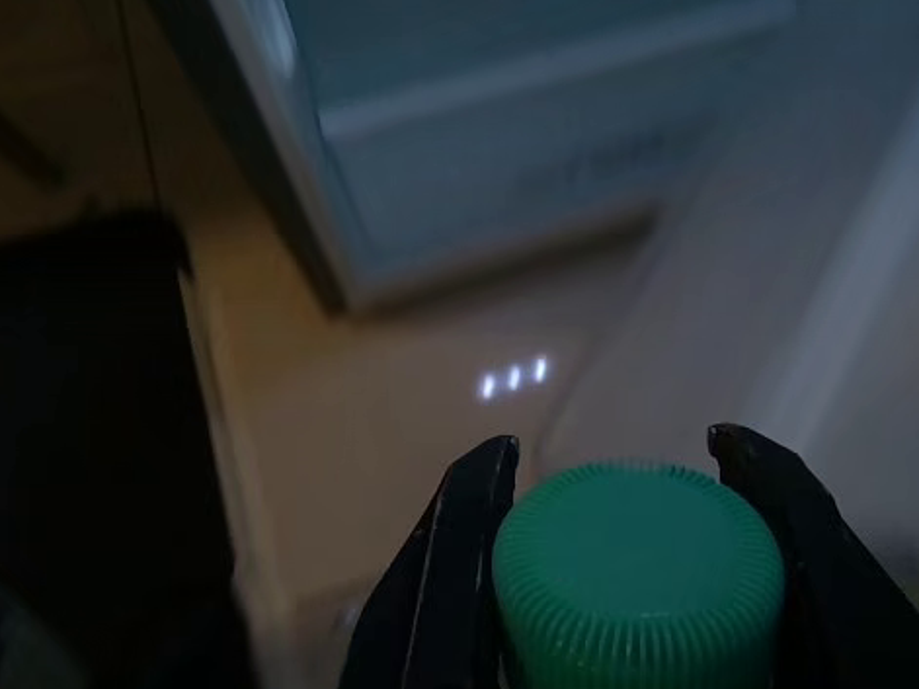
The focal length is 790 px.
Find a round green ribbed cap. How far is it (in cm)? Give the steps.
Pixel: (639, 576)
Endpoints: (502, 613), (779, 613)
Size in the image = 779 - 502 = 277 px
Real size ≈ 2.4 cm
Distance = focal length · real size / size in the image = 790 · 2.4 / 277 = 6.8 cm
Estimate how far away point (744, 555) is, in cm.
7.2
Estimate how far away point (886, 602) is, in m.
0.072
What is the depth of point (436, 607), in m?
0.071
